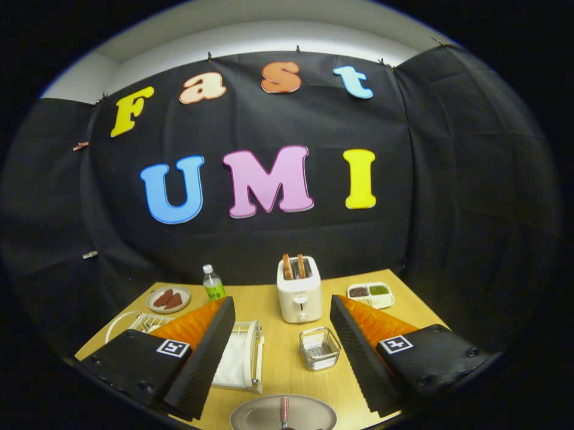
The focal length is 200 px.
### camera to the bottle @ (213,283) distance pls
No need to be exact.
21 inches

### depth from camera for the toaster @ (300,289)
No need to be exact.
19 inches

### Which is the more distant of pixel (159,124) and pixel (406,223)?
Pixel (406,223)

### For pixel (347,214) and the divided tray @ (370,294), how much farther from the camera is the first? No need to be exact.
10 inches

